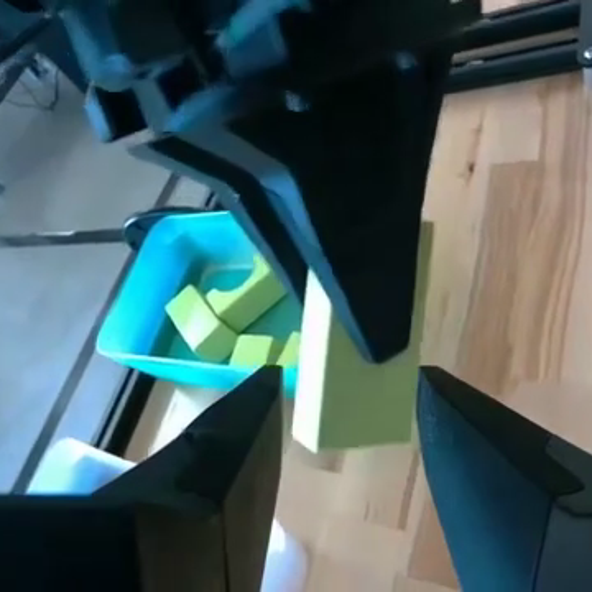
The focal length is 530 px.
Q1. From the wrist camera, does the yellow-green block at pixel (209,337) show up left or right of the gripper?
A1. Hmm, left.

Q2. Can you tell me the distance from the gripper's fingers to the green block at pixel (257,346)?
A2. Estimated at 26.1 cm.

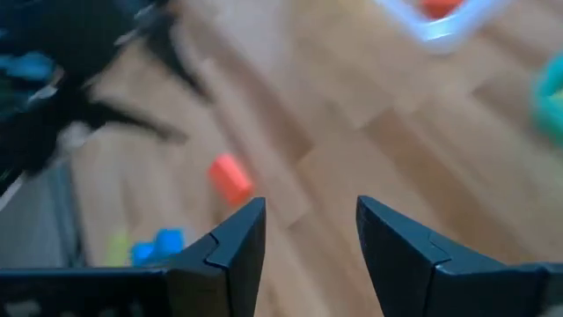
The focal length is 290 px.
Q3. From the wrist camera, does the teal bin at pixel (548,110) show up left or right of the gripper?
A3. Hmm, right.

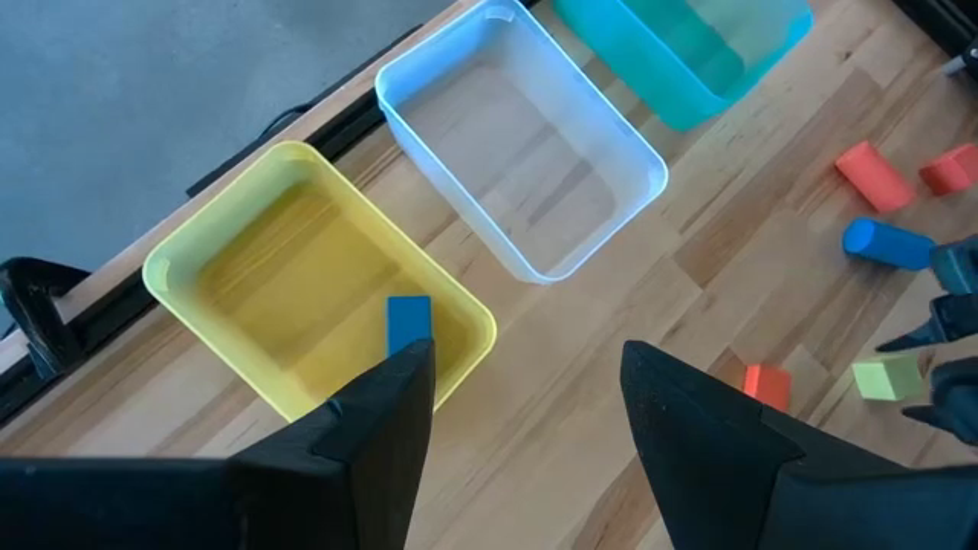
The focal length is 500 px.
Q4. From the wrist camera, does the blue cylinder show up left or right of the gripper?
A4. Hmm, right.

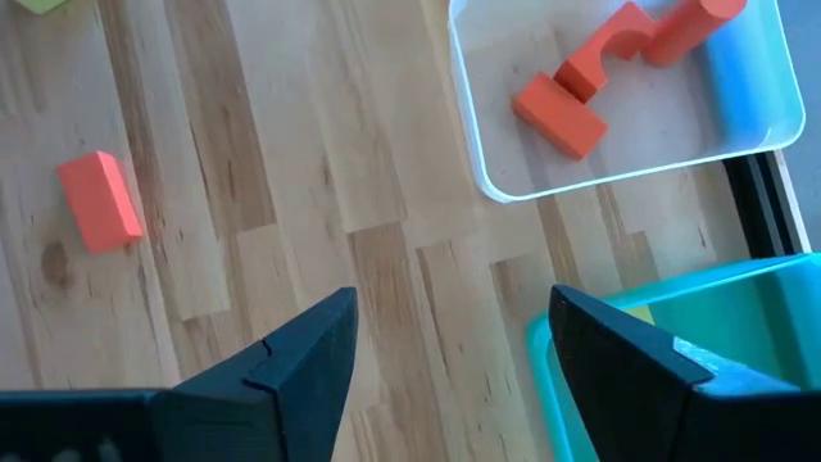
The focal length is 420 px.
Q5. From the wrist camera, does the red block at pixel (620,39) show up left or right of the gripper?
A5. Hmm, right.

